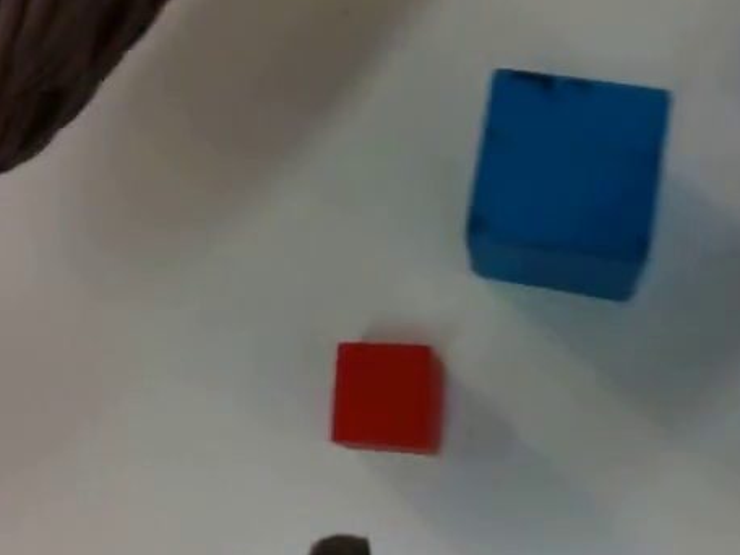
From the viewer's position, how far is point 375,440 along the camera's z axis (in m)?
0.280

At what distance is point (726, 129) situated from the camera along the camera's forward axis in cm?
31.9

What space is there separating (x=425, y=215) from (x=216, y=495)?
0.113 metres

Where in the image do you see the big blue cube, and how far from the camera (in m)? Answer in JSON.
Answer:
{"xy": [568, 180], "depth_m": 0.271}

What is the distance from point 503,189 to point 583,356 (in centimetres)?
6.6

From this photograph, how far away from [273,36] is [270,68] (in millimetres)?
12

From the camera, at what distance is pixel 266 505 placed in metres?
0.308

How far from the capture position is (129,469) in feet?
1.041

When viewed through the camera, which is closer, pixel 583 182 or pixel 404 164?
pixel 583 182

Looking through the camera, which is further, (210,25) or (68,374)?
(210,25)

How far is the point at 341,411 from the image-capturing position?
0.929ft

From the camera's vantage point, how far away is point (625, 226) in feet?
0.870

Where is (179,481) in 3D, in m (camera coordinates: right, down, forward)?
(-0.060, 0.065, 0.314)

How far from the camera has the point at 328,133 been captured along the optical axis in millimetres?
339

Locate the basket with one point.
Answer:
[10, 36]

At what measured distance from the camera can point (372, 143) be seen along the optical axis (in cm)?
33.5

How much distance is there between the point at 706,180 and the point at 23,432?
0.234 meters

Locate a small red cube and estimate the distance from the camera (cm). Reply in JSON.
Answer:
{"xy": [387, 395], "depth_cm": 28.2}

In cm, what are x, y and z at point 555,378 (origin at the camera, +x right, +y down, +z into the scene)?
(5.8, 3.2, 30.5)
